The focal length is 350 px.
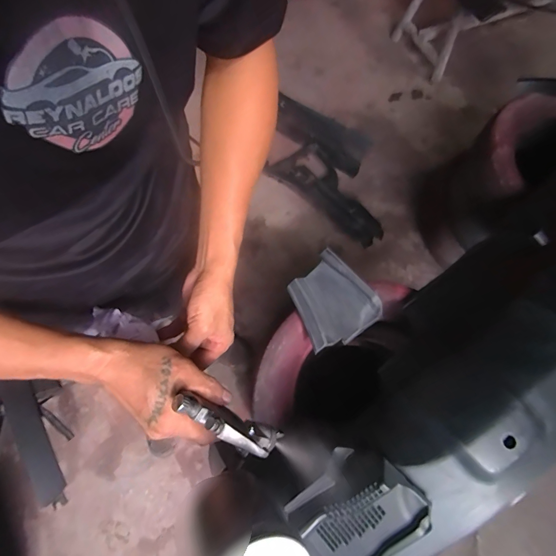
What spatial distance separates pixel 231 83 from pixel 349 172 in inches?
48.70

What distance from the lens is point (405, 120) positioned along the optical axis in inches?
63.92

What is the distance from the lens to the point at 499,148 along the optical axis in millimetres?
980

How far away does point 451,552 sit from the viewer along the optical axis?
1.069m

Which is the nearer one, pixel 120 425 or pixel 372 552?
pixel 372 552

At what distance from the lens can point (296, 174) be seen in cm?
154.4

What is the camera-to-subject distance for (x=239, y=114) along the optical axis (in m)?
0.366

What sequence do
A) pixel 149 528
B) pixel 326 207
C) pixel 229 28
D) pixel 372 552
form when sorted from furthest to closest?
1. pixel 326 207
2. pixel 149 528
3. pixel 372 552
4. pixel 229 28

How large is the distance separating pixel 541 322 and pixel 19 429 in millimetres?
1213

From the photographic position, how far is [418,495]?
509mm

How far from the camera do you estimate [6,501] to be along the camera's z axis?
102.9 centimetres

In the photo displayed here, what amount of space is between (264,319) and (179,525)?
2.250 ft

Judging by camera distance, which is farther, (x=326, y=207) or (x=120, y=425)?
(x=326, y=207)

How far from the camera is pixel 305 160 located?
1575 mm

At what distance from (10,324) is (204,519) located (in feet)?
0.787

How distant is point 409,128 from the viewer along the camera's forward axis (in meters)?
1.604

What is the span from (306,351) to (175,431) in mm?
476

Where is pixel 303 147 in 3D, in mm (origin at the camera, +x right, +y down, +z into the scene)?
(117, -608, 1604)

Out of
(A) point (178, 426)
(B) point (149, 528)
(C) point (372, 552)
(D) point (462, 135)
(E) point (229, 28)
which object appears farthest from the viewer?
(D) point (462, 135)

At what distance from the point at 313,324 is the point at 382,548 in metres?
0.389

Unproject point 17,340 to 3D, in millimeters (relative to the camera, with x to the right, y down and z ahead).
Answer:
(-221, 53, 292)

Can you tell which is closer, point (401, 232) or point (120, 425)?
point (120, 425)

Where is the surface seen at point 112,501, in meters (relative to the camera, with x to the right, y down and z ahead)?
(-0.513, 0.691, 1.070)
